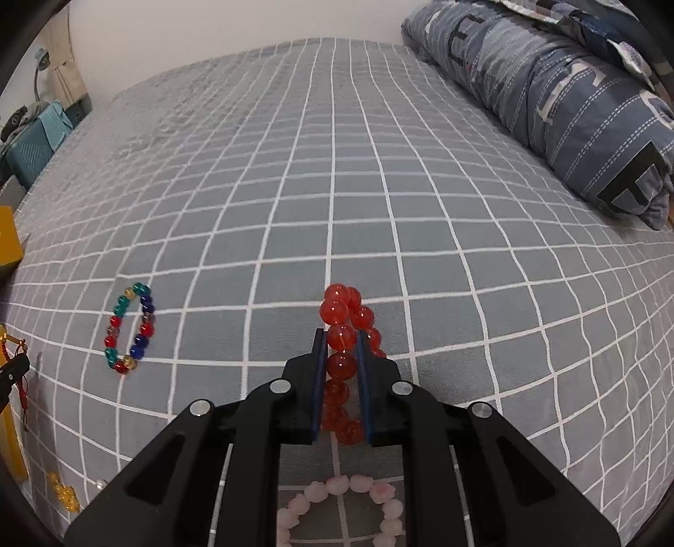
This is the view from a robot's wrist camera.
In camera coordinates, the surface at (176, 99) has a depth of 0.49 metres.
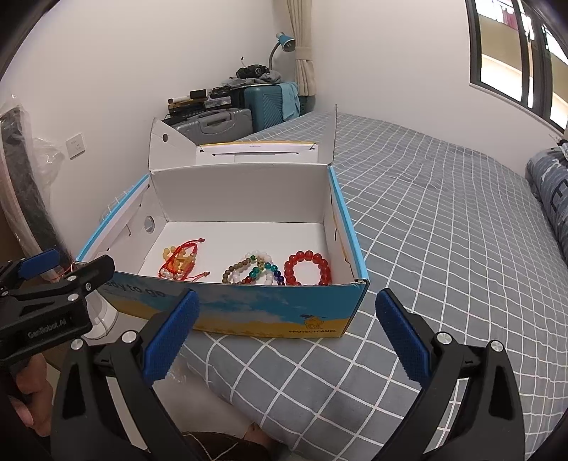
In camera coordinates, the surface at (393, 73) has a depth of 0.88 metres.
